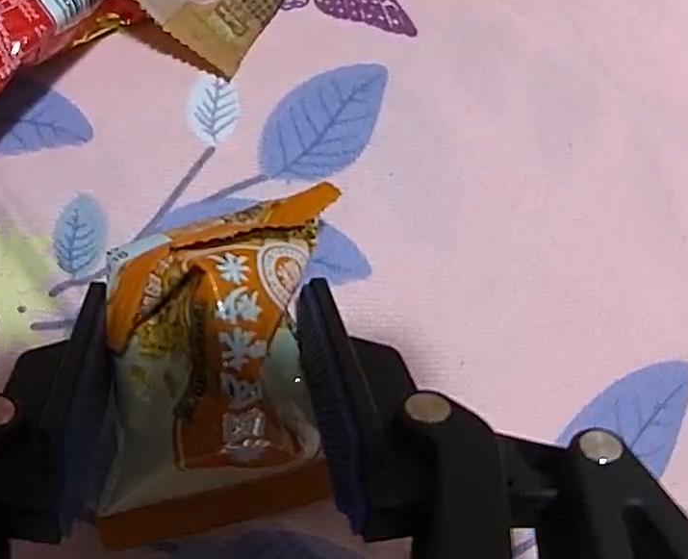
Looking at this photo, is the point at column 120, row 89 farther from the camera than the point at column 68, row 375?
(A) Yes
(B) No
(A)
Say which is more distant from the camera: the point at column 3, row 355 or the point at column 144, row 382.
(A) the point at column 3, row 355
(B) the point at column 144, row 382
(A)
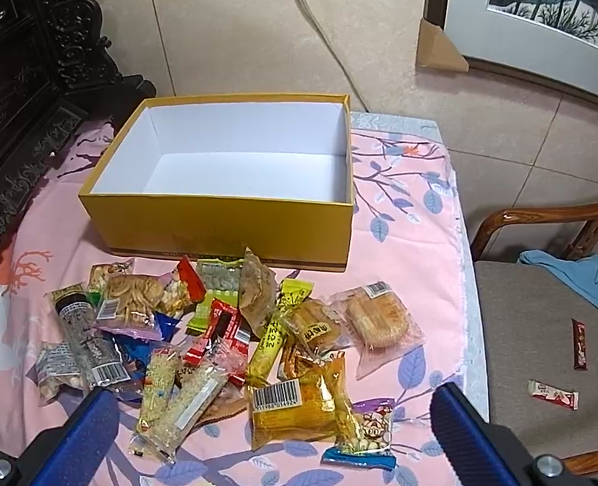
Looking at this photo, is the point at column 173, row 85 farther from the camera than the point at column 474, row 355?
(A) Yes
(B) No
(A)
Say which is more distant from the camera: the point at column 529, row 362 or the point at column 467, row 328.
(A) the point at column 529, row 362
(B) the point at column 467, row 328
(A)
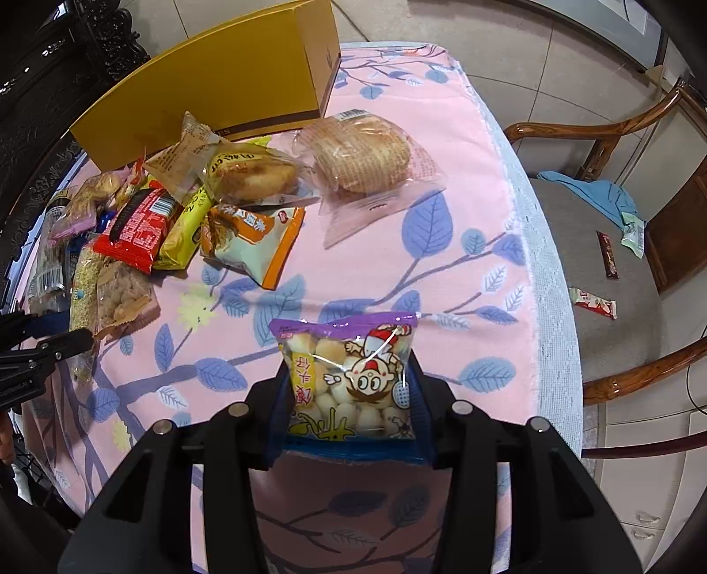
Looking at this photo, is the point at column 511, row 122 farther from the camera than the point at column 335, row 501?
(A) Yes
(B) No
(A)
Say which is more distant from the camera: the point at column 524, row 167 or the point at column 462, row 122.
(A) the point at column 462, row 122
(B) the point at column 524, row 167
(B)
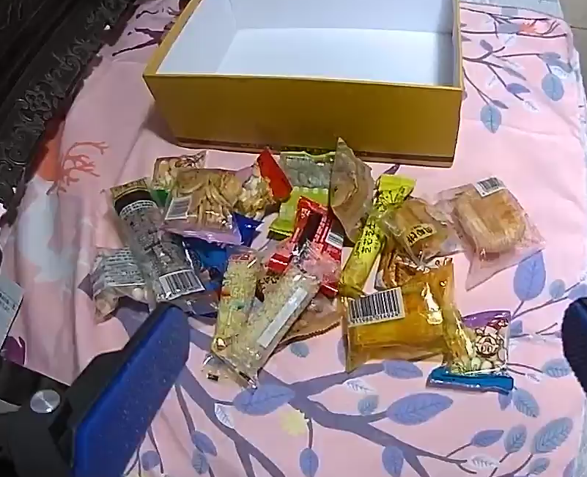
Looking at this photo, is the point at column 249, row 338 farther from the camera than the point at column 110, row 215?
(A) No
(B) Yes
(A)
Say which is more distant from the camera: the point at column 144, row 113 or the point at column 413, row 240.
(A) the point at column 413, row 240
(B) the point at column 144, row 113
(B)
